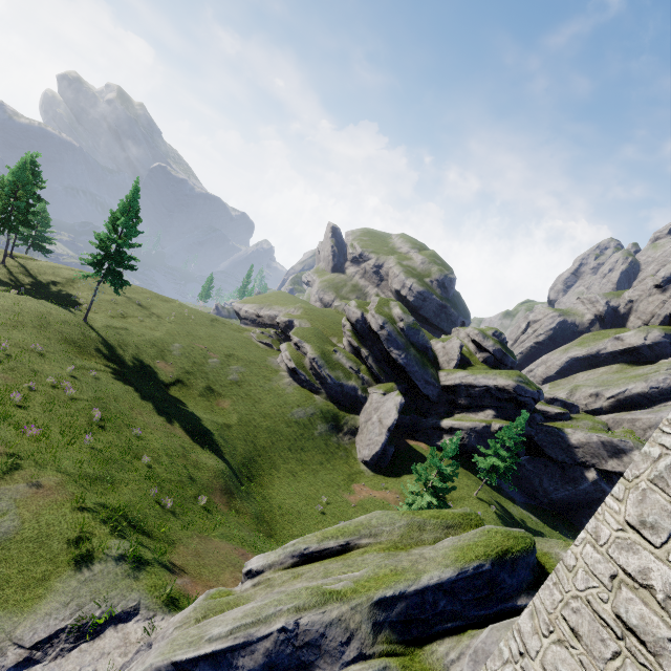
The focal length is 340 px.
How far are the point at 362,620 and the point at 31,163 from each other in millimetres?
58247

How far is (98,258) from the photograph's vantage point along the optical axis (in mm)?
31406

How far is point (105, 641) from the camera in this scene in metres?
10.3

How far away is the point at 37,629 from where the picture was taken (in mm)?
10258

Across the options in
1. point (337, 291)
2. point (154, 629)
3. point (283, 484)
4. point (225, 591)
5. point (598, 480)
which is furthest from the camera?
point (337, 291)

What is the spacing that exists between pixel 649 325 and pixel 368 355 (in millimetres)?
60626

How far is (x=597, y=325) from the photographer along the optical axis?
73000 millimetres

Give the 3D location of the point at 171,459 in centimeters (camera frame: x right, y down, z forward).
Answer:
(-1166, 883, 2384)

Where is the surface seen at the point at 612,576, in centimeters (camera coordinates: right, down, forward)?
(338, 293, 409)

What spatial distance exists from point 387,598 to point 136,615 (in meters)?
9.28

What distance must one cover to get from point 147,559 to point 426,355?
133 ft

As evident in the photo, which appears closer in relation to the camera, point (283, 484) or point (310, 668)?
point (310, 668)

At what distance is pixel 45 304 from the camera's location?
33531mm

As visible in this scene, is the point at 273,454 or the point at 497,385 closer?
the point at 273,454

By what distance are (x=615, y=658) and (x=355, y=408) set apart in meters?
43.4

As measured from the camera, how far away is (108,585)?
11.7 metres

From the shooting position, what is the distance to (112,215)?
3278cm

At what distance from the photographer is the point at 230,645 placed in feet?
24.1

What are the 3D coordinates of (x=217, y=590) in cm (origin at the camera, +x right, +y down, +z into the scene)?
(-331, 716, 941)

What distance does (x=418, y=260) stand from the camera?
250ft

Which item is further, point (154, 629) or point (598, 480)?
point (598, 480)

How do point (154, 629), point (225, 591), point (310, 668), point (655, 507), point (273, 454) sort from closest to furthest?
point (655, 507)
point (310, 668)
point (225, 591)
point (154, 629)
point (273, 454)

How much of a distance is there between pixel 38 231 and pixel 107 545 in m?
62.4
